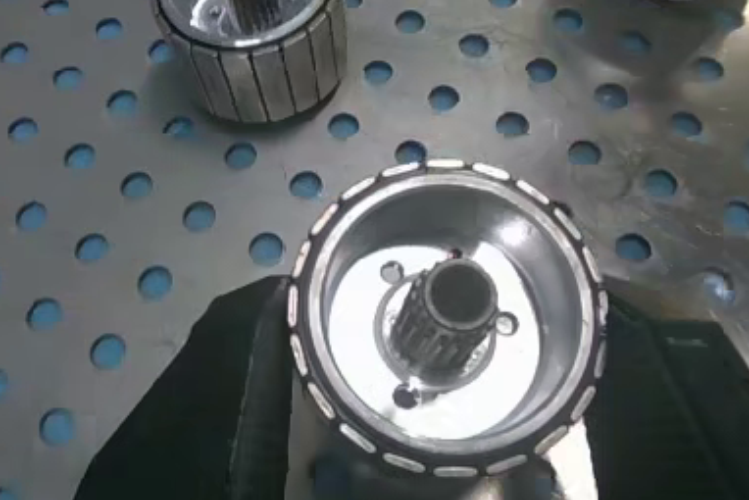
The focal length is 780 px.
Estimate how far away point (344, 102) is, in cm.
16.3
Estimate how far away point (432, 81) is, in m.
0.164
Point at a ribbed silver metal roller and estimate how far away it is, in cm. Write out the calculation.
Location: (449, 304)
Opposite edges: (448, 159), (448, 477)
Size in pixels = 477 - 159 = 318 px
True size ≈ 4.1 cm
Depth = focal length × true size / size in pixels = 780 × 4.1 / 318 = 10.1 cm
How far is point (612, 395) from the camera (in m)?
0.093
